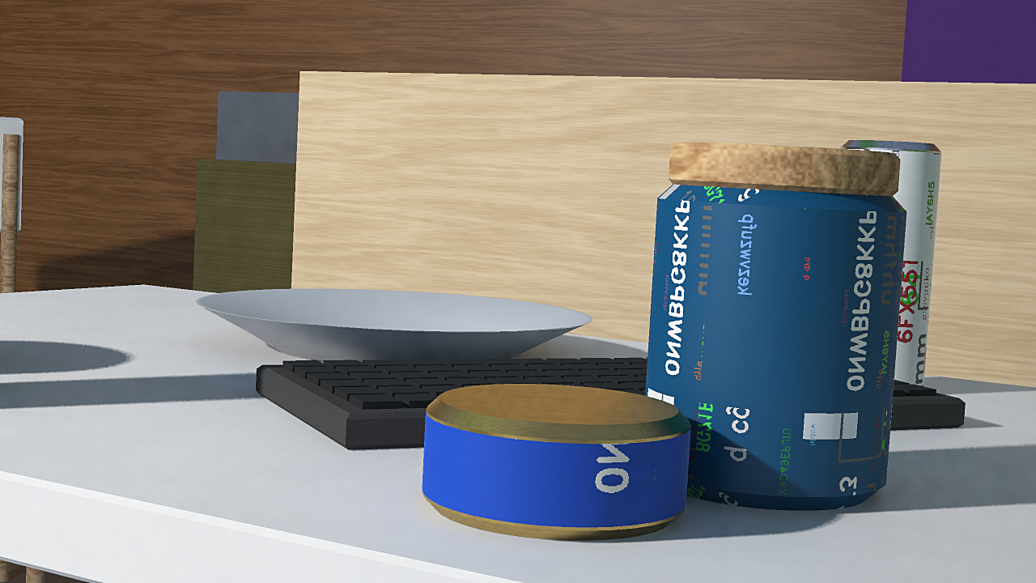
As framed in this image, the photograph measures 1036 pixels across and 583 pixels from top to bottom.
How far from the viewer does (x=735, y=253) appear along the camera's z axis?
1.563 feet

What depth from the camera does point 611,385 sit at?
2.079 ft

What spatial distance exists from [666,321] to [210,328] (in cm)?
46.9

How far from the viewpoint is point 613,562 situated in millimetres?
408

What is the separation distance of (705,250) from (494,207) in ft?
2.501

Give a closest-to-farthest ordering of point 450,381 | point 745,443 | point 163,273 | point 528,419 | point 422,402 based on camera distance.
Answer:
point 528,419 → point 745,443 → point 422,402 → point 450,381 → point 163,273

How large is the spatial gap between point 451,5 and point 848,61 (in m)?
0.883

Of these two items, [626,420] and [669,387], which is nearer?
[626,420]

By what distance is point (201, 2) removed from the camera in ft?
11.205

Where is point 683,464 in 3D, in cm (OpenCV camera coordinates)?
(5.2, 5.4, 45.1)

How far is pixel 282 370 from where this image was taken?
0.645 metres

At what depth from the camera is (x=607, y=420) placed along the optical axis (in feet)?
1.431

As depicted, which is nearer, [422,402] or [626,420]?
[626,420]

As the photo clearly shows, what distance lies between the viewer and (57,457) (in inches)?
19.90

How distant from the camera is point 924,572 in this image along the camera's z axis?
16.37 inches

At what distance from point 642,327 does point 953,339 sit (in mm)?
248

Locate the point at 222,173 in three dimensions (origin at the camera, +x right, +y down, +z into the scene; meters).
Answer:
(-0.633, -0.253, 3.100)
